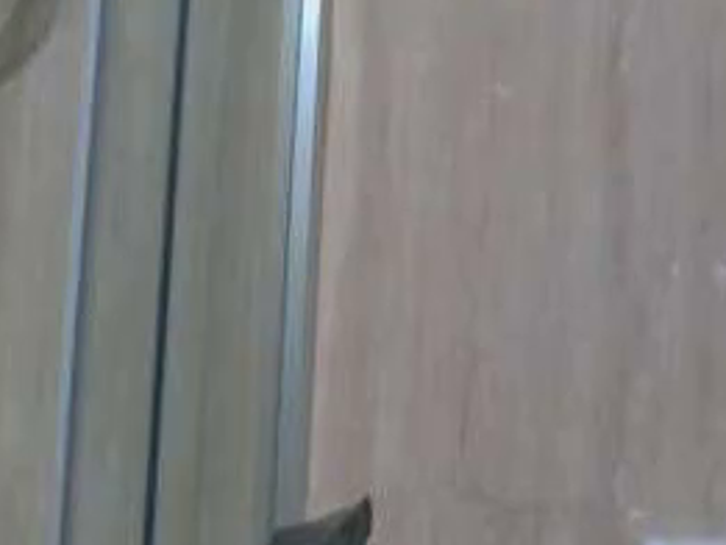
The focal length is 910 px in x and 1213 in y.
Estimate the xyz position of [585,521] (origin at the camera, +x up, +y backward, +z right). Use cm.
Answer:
(-18.5, -86.1, 21.7)

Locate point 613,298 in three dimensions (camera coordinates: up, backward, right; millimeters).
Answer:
(-21, -887, 254)

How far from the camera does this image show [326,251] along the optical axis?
36.79 inches

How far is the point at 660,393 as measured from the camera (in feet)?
2.844

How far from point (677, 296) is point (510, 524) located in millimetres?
242

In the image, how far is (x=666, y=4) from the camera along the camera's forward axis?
921 millimetres

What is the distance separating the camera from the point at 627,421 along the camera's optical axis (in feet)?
2.847

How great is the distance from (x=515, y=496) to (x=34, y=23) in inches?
24.73

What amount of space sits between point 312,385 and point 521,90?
311mm

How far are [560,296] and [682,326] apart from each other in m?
0.128

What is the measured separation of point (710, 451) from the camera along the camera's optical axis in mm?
851

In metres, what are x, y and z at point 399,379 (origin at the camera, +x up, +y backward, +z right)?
(-0.081, -0.908, 0.038)

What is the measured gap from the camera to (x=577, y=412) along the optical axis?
877 millimetres

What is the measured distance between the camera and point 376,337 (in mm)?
918

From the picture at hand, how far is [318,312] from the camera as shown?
927mm

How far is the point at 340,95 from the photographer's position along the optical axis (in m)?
0.955
